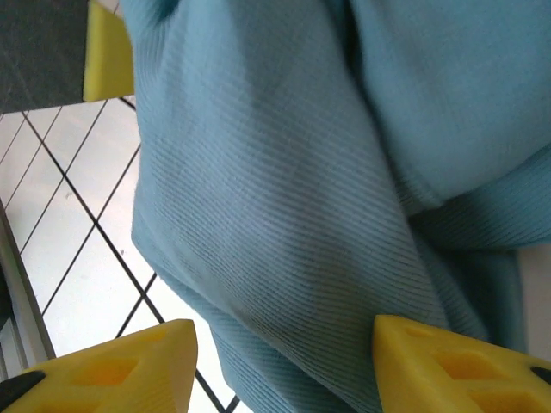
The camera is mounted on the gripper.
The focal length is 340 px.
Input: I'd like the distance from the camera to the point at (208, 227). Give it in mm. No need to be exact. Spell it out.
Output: Ninety-three millimetres
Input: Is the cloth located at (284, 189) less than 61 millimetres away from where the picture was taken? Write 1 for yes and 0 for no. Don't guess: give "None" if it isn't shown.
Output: 0
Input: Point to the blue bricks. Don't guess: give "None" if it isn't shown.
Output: None
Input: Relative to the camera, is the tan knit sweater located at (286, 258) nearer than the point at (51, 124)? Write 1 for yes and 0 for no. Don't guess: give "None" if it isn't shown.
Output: None
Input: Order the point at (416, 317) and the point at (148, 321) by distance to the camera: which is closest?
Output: The point at (416, 317)
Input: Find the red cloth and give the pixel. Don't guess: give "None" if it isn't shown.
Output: None
